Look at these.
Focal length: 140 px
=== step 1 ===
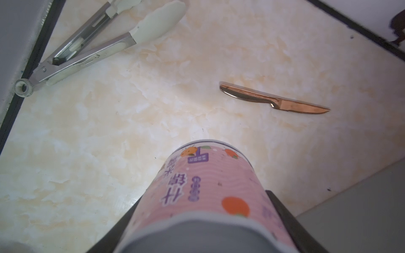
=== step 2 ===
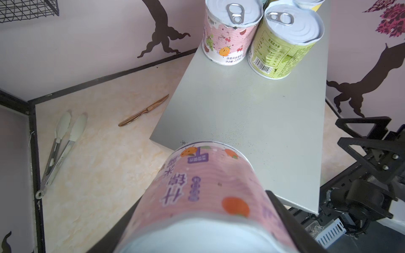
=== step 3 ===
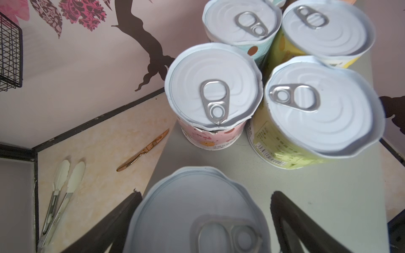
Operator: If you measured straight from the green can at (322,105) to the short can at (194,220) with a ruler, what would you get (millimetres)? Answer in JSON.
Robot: {"estimate_mm": 108}
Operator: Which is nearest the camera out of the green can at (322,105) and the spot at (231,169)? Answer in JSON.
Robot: {"estimate": "green can at (322,105)"}
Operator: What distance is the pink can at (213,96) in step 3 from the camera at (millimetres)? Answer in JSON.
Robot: {"estimate_mm": 105}
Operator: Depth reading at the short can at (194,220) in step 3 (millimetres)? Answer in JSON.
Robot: {"estimate_mm": 75}
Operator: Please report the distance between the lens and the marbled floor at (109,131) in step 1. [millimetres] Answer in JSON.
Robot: {"estimate_mm": 221}
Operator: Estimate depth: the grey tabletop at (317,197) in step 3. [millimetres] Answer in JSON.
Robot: {"estimate_mm": 129}
